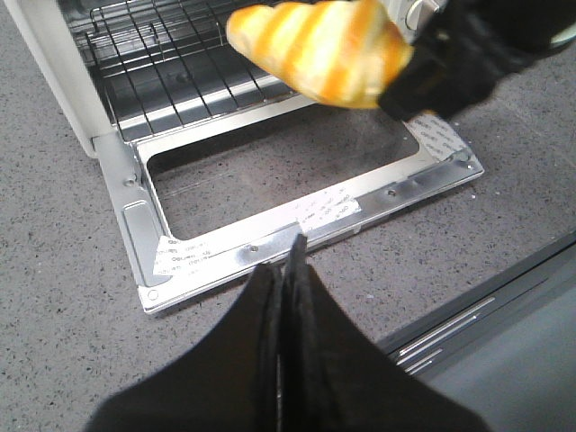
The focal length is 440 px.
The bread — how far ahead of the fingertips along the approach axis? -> 18.6 cm or so.
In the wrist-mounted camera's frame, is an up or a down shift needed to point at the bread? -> Up, in the camera frame.
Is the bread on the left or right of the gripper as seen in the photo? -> Right, I think.
